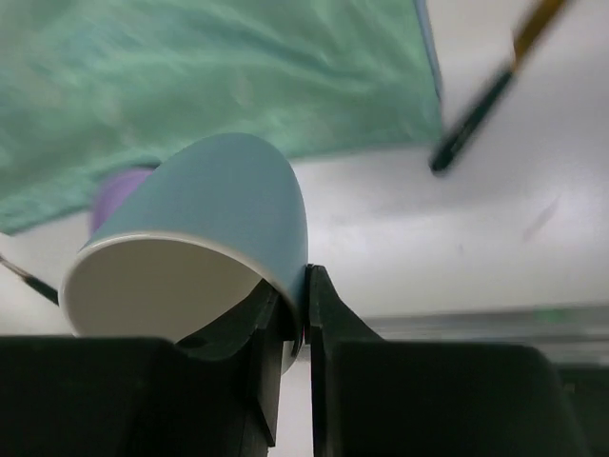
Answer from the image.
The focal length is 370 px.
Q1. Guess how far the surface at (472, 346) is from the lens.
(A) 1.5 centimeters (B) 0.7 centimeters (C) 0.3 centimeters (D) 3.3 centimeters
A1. (D) 3.3 centimeters

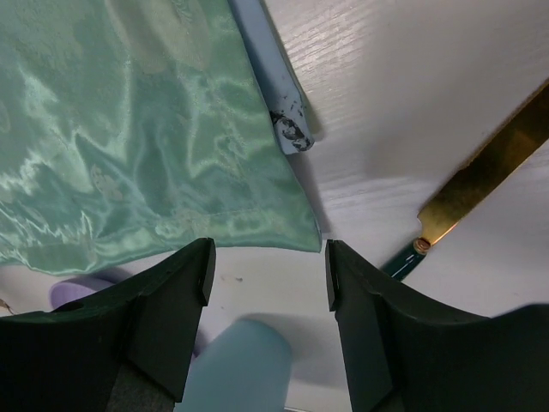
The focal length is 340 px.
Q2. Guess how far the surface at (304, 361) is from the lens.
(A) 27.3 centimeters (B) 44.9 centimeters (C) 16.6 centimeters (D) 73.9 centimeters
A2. (A) 27.3 centimeters

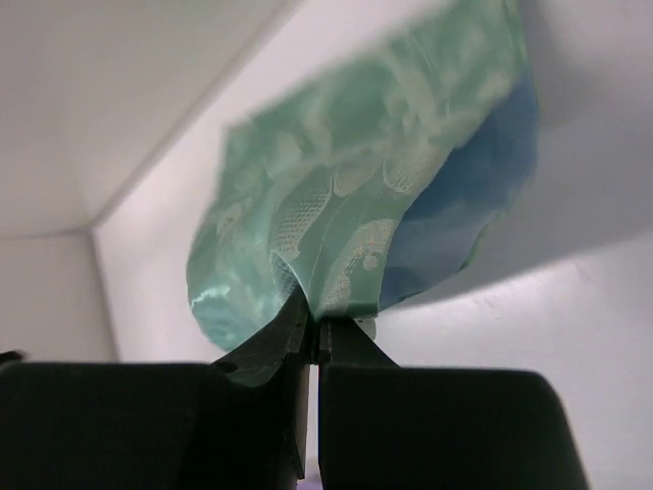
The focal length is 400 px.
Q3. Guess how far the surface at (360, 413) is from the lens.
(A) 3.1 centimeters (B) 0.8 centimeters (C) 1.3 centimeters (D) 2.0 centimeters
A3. (A) 3.1 centimeters

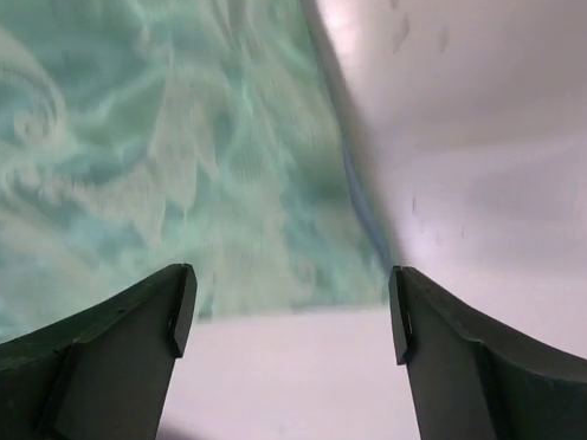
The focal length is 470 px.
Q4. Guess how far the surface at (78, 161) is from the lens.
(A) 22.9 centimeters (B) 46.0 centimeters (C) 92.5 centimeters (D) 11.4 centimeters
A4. (A) 22.9 centimeters

